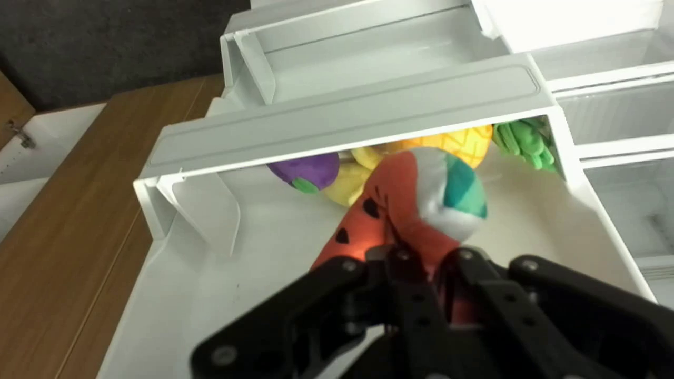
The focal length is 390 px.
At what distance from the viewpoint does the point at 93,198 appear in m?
1.012

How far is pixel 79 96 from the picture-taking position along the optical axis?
1.557 metres

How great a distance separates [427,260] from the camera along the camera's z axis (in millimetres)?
135

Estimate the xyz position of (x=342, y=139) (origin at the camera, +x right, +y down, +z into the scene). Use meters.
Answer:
(0.004, -0.045, 0.342)

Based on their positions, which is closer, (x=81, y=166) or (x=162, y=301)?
(x=162, y=301)

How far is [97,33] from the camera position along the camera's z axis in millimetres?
1369

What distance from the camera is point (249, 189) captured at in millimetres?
512

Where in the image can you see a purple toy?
[311,168]

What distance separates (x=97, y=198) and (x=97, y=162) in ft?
0.600

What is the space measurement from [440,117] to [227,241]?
0.924ft

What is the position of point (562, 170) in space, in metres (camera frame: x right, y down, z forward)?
(0.195, -0.017, 0.336)

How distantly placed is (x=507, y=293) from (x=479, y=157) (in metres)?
0.274

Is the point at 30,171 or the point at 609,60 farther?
the point at 30,171

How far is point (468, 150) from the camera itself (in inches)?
13.53

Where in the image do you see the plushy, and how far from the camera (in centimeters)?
(399, 184), 14.9 centimeters

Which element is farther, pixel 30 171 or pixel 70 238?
pixel 30 171

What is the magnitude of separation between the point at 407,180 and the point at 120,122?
1.395 meters

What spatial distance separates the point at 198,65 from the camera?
1.454 metres

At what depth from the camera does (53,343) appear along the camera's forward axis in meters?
0.682
